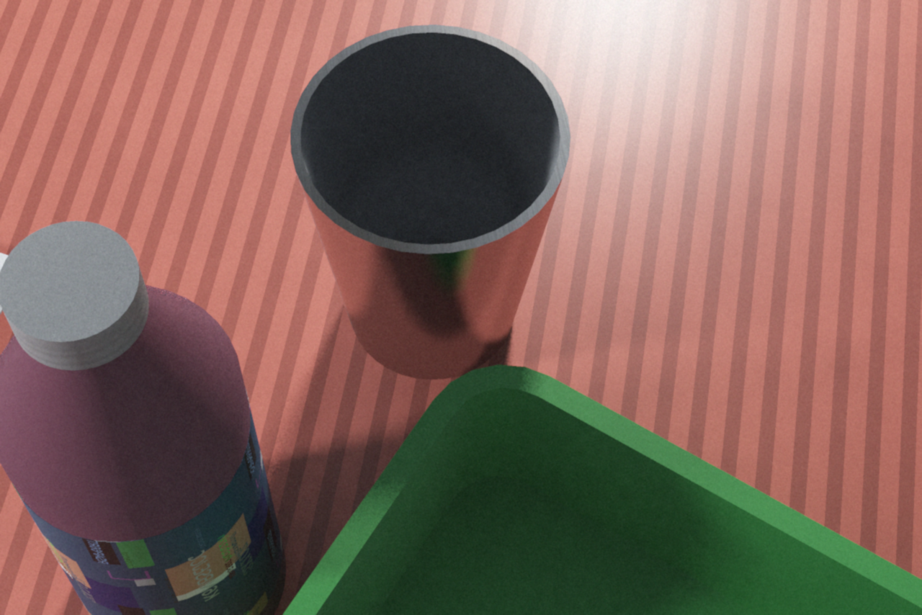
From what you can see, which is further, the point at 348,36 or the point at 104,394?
the point at 348,36

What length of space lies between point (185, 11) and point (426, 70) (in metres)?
0.157

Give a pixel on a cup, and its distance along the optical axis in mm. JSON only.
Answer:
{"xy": [429, 178], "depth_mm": 529}

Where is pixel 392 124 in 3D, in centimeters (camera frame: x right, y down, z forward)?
(-2.2, -5.8, 50.4)

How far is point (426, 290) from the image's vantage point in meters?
0.461

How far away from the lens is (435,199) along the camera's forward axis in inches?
21.15

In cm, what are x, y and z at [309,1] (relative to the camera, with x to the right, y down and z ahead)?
(-5.8, -11.7, 61.0)

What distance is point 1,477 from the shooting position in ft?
1.679

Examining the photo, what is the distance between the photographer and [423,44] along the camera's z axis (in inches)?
18.87

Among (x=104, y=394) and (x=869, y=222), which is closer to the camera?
(x=104, y=394)

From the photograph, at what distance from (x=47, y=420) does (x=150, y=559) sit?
0.058 m

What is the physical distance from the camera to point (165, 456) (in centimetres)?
36.8

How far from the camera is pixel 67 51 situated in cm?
59.7

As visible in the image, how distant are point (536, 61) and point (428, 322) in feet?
0.506

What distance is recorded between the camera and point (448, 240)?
55.3 cm

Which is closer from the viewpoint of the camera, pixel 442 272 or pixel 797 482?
pixel 442 272

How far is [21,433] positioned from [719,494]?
190 mm

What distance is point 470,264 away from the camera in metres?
0.449
